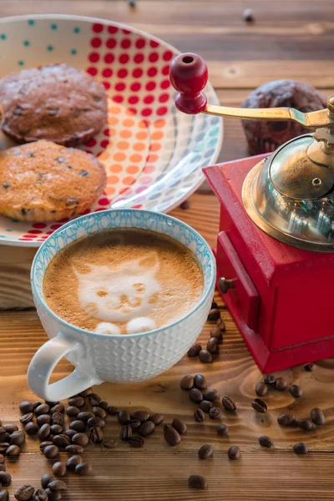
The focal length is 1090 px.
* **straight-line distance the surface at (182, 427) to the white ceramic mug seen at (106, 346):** 3.3 inches
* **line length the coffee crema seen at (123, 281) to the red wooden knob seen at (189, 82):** 5.1 inches
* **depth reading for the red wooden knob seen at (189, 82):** 23.7 inches
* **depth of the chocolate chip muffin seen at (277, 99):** 31.8 inches
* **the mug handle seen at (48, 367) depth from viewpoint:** 23.8 inches
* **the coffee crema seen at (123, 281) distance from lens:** 25.8 inches
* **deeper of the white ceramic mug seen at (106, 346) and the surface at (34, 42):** The surface at (34, 42)
